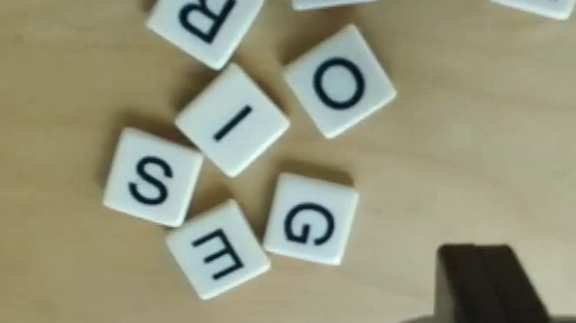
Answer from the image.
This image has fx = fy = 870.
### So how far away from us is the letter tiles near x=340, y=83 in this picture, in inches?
I'd say 7.4 inches.

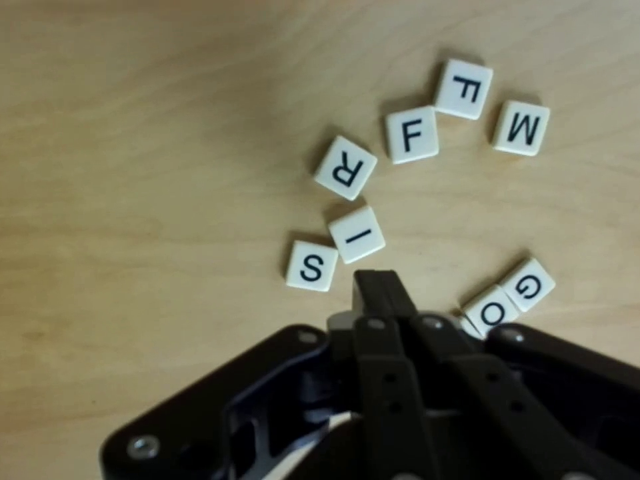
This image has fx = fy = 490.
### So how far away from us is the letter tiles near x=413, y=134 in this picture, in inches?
I'd say 7.2 inches.

